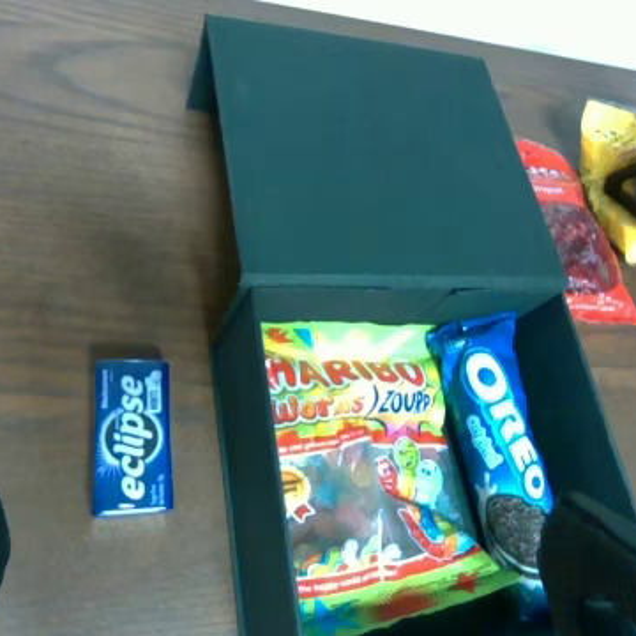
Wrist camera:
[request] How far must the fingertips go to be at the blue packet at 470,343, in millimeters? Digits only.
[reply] 282
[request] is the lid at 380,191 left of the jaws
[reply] Nope.
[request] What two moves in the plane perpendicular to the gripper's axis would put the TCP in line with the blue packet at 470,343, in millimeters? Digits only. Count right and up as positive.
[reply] 122, -94
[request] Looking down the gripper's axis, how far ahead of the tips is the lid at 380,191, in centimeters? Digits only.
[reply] 24.9
